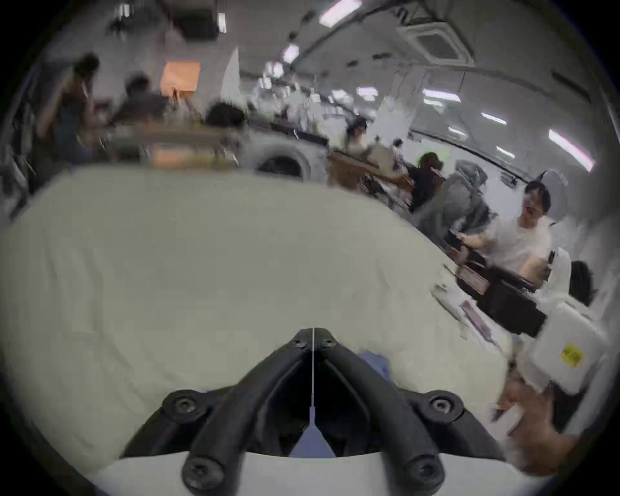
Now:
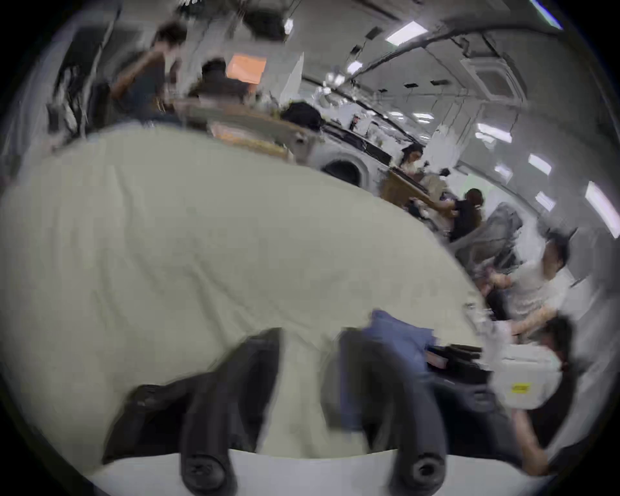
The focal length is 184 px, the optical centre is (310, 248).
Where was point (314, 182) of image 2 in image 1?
[226, 192]
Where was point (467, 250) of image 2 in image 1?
[432, 218]
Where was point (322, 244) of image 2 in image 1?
[208, 274]
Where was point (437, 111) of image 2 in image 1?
[381, 85]
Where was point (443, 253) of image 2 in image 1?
[402, 228]
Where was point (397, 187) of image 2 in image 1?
[346, 169]
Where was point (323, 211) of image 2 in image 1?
[223, 228]
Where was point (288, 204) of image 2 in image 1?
[179, 233]
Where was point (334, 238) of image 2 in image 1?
[228, 260]
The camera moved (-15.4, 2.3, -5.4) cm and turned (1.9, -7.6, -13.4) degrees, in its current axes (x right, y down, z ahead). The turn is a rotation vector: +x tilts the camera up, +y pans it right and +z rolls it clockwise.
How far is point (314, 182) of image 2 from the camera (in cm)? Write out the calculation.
In image 1: (226, 192)
Lens distortion: too large to triangulate
Estimated depth ≈ 59.1 cm
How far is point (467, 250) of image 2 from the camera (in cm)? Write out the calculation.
In image 1: (432, 218)
Lens distortion: too large to triangulate
Estimated depth ≈ 102.2 cm
